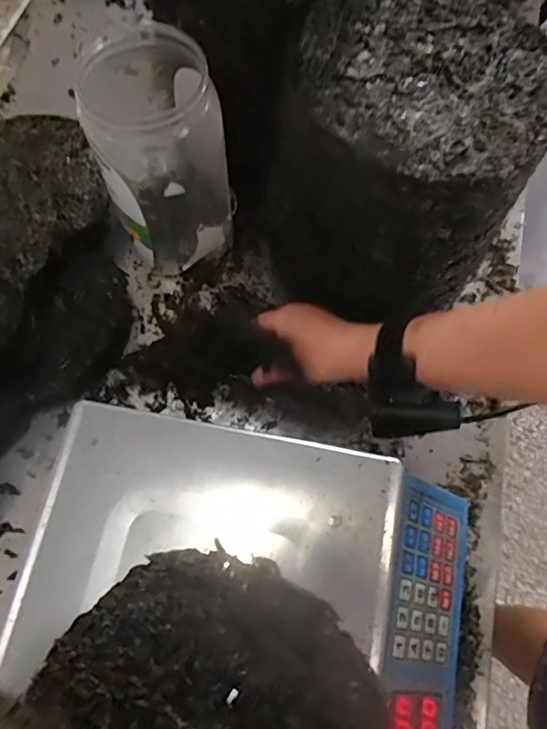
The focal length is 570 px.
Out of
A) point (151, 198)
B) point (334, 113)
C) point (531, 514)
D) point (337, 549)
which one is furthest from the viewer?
point (531, 514)

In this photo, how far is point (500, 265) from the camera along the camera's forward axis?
659 mm

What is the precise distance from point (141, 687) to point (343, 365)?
0.826 feet

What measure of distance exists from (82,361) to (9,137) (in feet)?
1.035

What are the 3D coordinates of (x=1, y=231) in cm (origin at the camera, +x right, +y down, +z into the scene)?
(-26.3, -12.9, 54.7)

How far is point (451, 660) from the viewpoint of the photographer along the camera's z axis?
41.1 centimetres

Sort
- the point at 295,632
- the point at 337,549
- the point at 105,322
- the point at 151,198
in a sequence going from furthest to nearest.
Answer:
the point at 105,322 > the point at 151,198 > the point at 337,549 > the point at 295,632

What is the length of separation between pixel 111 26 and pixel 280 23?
444 mm

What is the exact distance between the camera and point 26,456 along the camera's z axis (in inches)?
22.30

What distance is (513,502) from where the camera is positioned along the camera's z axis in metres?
1.201

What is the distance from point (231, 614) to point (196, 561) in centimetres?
3.7

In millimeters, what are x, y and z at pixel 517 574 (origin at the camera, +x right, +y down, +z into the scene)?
(502, 431, 1162)

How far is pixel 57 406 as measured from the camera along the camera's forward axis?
22.88 inches

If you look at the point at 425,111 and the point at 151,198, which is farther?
the point at 151,198

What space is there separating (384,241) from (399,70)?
12.3 centimetres

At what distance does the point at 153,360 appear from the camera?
1.926 feet

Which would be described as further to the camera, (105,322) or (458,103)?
(105,322)

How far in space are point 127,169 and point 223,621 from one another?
36.3cm

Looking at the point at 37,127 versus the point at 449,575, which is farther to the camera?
the point at 37,127

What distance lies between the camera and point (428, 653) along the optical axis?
0.391 m

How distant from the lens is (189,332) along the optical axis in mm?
598

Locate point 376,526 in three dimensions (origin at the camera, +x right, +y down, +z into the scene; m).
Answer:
(0.066, 0.103, 0.362)

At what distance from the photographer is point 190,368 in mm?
594
